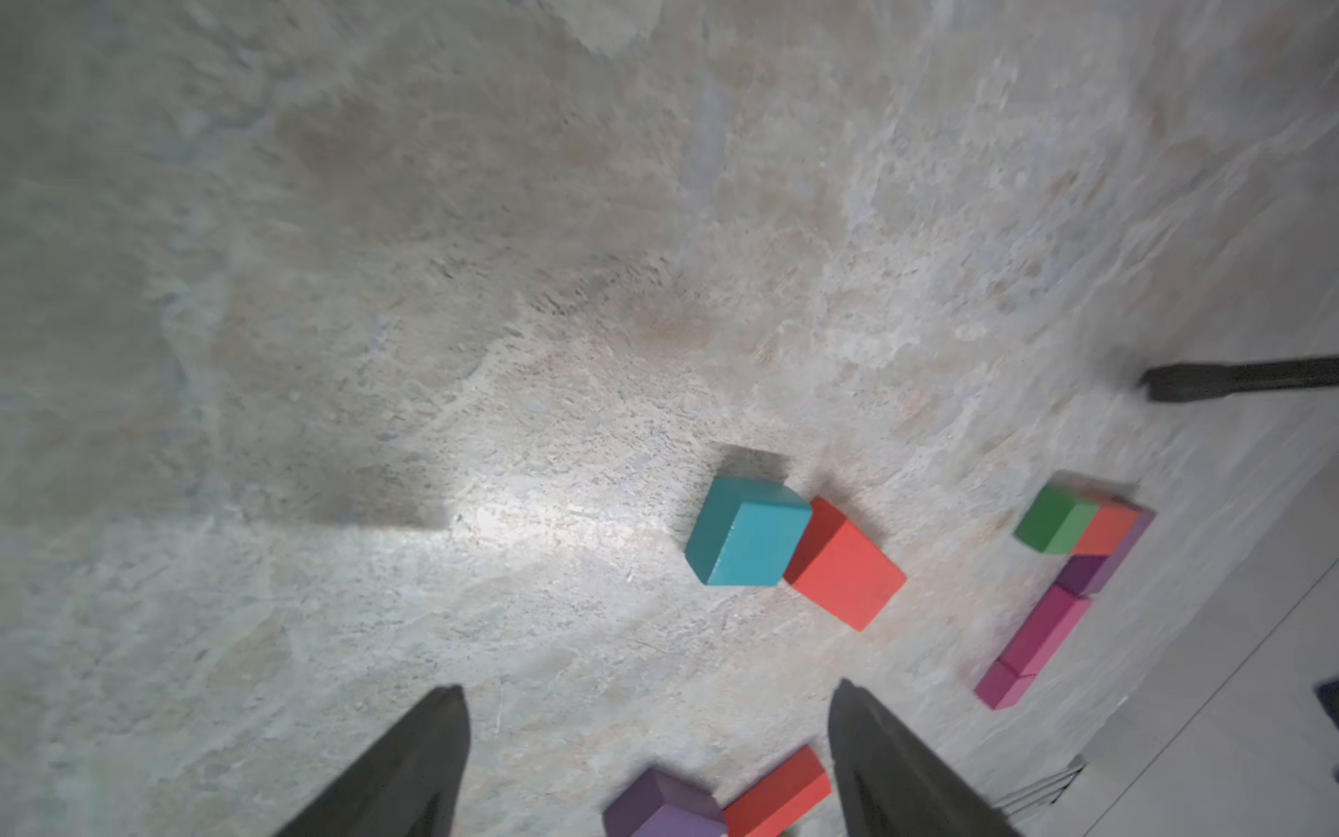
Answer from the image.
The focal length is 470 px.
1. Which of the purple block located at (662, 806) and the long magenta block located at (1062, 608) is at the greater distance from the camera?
long magenta block
